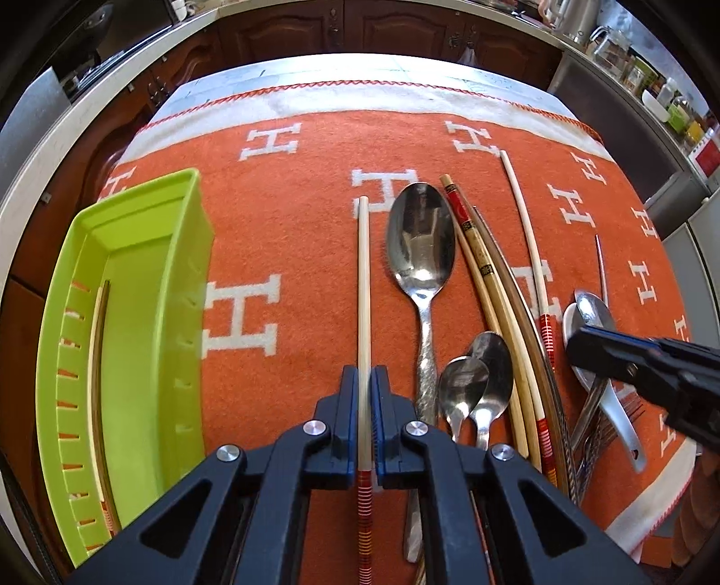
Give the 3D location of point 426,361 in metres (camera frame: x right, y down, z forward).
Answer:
(0.033, 0.027, 0.131)

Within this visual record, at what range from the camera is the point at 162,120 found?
0.705 feet

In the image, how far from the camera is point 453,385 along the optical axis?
0.12 metres

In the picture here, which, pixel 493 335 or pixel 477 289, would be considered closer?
pixel 493 335

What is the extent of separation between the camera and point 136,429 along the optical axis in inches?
4.35

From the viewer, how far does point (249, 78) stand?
25.0cm

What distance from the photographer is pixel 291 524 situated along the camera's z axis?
0.04m

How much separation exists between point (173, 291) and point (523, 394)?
17.5cm

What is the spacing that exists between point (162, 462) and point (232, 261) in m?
0.12

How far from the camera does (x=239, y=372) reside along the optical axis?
12.9 centimetres

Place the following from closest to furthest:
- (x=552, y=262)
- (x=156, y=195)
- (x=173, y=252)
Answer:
1. (x=173, y=252)
2. (x=156, y=195)
3. (x=552, y=262)

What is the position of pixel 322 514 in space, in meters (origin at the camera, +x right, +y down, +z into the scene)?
(-0.018, 0.101, 0.106)

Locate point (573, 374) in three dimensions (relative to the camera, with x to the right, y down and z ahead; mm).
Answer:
(136, 43, 132)

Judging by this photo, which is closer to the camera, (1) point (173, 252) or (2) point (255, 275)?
(1) point (173, 252)

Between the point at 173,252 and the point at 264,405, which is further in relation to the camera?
the point at 264,405

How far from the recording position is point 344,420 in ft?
0.28

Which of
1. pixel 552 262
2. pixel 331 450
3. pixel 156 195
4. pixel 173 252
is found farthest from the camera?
pixel 552 262

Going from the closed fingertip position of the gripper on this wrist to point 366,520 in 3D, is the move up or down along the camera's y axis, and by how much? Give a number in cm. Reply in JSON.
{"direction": "down", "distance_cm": 6.8}

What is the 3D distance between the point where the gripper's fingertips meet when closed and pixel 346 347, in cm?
1.6

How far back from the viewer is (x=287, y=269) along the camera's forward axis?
14.9 centimetres

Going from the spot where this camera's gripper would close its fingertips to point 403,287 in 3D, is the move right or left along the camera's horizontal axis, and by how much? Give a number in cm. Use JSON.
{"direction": "right", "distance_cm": 2.4}

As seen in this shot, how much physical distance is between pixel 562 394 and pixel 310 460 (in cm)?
14.9

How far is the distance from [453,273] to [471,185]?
0.08 m

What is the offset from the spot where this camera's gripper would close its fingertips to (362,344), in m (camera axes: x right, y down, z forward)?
(0.002, -0.017, 0.002)

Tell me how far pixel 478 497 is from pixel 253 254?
158 millimetres

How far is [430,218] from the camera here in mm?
138

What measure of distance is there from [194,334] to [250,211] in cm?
8.6
